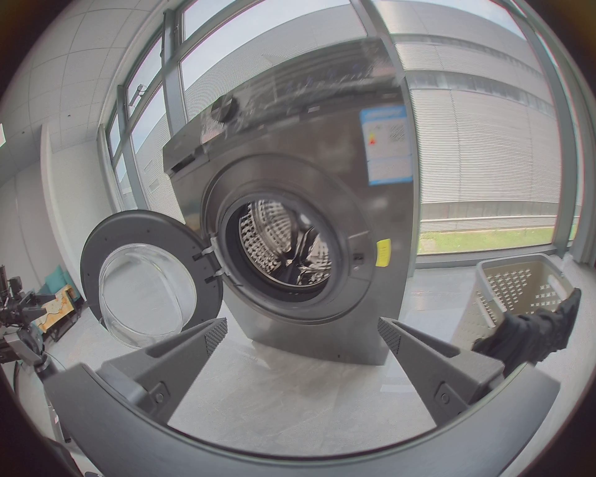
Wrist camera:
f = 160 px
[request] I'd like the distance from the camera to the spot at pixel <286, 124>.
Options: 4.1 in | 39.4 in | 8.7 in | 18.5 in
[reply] 8.7 in
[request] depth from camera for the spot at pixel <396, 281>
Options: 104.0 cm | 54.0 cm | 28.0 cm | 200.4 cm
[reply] 28.0 cm
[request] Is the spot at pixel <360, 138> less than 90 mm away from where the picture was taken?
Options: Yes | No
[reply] No
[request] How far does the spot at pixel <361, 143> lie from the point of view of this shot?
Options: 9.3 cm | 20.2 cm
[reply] 20.2 cm
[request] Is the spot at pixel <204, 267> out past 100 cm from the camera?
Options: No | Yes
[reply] No
